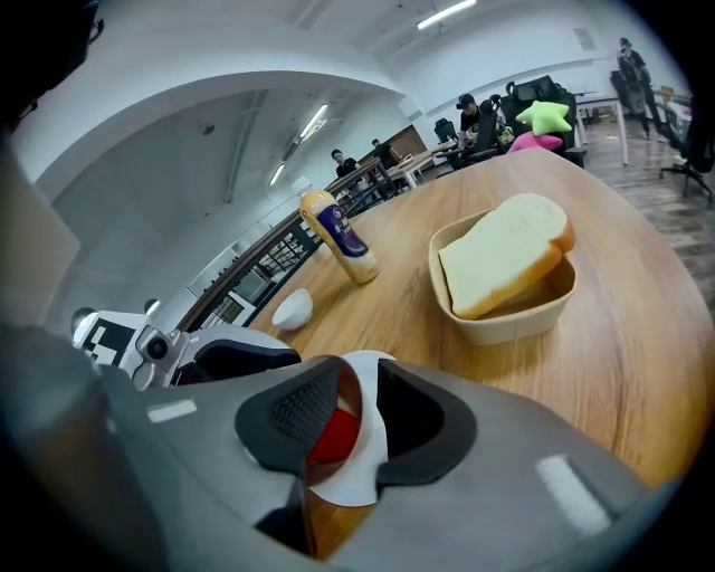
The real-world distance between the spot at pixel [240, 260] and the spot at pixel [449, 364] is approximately 0.886 meters.
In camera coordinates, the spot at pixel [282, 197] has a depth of 6.736 meters.
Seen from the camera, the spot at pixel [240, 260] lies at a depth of 0.725 meters.
